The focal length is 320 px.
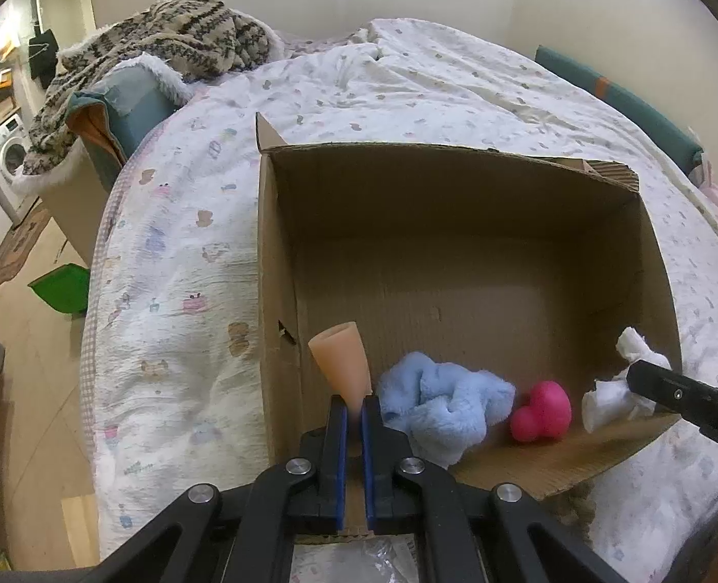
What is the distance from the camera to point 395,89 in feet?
2.144

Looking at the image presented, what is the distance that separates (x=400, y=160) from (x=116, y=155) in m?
0.401

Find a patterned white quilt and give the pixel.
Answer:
(178,290)

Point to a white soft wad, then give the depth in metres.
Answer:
(613, 393), 0.135 metres

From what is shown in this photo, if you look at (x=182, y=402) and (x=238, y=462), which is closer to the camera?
(x=238, y=462)

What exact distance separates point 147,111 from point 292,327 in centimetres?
45.9

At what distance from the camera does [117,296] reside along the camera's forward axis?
0.225 metres

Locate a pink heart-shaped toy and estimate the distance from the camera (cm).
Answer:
(541, 411), 18.2 cm

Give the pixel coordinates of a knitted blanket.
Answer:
(152, 40)

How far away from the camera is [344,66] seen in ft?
2.366

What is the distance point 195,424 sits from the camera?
0.646 feet

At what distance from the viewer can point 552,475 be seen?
124 millimetres

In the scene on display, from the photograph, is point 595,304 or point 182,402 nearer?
point 182,402

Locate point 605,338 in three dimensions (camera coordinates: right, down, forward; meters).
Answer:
(0.230, 0.038, 0.226)

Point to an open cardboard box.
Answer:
[459, 260]

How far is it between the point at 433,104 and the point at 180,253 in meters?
0.581

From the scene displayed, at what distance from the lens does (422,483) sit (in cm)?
6.7

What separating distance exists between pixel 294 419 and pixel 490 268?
0.629ft

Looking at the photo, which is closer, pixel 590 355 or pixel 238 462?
pixel 238 462

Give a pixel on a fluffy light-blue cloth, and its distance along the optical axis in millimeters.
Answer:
(444, 408), 138 millimeters

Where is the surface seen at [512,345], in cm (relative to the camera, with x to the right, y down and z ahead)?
(12.3, 4.1, 22.7)

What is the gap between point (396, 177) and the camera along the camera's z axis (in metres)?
0.173

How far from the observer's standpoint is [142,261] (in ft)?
0.813
